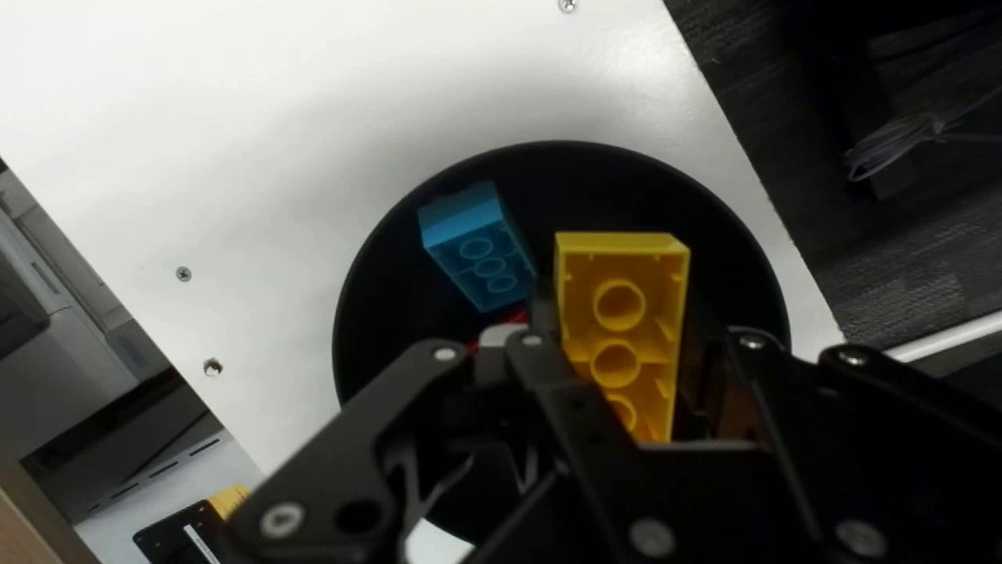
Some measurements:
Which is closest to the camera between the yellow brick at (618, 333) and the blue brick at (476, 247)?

yellow brick

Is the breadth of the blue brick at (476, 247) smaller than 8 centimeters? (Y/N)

Y

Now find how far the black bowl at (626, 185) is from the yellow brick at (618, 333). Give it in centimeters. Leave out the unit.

7.7

